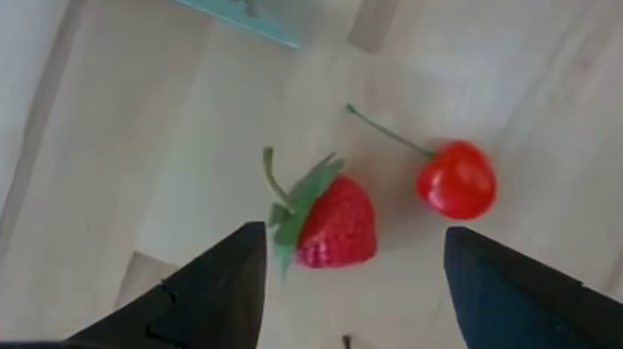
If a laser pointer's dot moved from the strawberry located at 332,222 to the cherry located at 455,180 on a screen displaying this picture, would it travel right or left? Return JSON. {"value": "right"}
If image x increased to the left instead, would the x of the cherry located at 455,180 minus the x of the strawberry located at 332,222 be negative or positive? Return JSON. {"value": "negative"}
